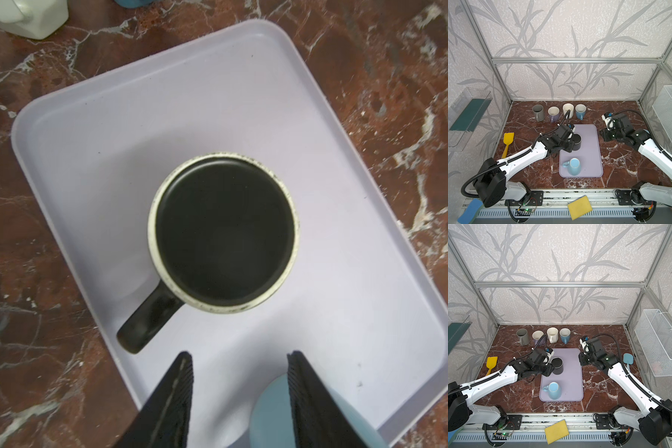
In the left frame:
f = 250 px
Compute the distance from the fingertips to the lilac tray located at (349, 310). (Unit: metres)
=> 0.178 meters
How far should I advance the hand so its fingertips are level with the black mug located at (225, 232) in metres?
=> 0.056 meters
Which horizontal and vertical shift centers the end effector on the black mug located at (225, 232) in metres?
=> 0.007 meters left; 0.024 meters up
